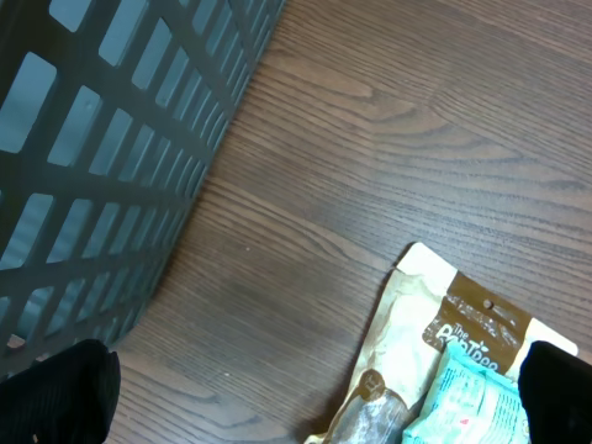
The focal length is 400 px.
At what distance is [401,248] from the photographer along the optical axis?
0.323m

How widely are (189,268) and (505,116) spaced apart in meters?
0.288

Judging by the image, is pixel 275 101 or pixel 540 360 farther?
pixel 275 101

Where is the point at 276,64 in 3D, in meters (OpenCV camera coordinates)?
(-0.016, -0.133, 0.339)

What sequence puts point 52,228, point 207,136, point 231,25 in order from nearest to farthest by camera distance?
1. point 52,228
2. point 231,25
3. point 207,136

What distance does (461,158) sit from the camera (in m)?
0.322

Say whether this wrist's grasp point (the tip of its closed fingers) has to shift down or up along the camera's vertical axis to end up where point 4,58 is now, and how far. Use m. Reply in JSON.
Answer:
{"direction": "up", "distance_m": 0.073}

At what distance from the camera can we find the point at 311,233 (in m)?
0.330

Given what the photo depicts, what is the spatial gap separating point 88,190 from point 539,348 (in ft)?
0.526

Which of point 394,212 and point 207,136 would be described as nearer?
point 207,136

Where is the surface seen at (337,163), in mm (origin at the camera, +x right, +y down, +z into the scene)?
(34, -48, 331)

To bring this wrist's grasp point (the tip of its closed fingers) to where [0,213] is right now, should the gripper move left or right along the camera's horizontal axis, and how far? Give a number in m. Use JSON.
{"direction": "left", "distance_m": 0.089}

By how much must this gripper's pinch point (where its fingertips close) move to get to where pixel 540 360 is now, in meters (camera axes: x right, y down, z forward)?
(0.052, -0.004, -0.010)

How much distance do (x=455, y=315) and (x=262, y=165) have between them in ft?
0.639

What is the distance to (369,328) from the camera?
32.4cm

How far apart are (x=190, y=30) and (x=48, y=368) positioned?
0.152 m

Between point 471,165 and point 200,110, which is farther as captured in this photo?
point 471,165

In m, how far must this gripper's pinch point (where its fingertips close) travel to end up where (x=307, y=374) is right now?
0.248

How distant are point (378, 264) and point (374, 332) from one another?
0.054 meters

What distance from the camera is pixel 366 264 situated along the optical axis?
0.325 meters

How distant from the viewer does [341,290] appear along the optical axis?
1.070 ft

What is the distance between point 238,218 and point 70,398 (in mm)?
258

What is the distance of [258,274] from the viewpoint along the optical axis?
0.332 m

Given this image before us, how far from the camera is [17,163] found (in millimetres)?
116

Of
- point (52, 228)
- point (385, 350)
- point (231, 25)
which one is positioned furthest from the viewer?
point (385, 350)

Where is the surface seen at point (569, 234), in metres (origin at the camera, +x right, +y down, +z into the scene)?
(0.219, 0.010, 0.313)

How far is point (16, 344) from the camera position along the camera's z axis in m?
0.161
